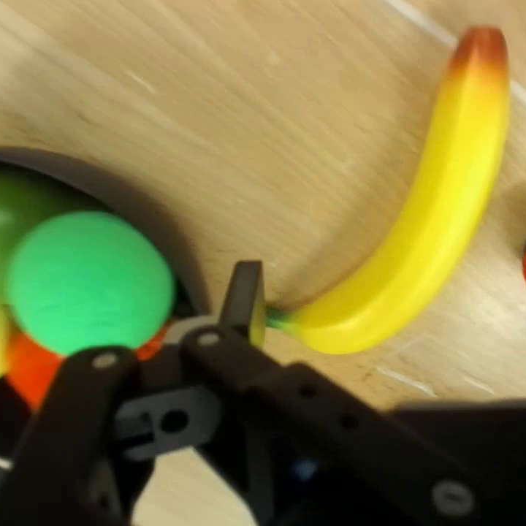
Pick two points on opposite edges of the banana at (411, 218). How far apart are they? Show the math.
Physical size ~ 15.5 cm
Endpoints: (319, 350), (509, 80)
Size in the image = sqrt((509 - 319)**2 + (350 - 80)**2) = 330 px
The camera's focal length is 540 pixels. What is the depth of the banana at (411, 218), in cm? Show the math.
Distance from the camera = focal length * physical size / size in the image = 540 * 15.5 / 330 = 25.4 cm
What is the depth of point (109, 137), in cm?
26.0
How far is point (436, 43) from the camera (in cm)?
23.2
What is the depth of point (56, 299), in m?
0.19
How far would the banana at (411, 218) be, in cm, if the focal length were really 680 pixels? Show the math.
Distance from the camera = focal length * physical size / size in the image = 680 * 15.5 / 330 = 31.9 cm
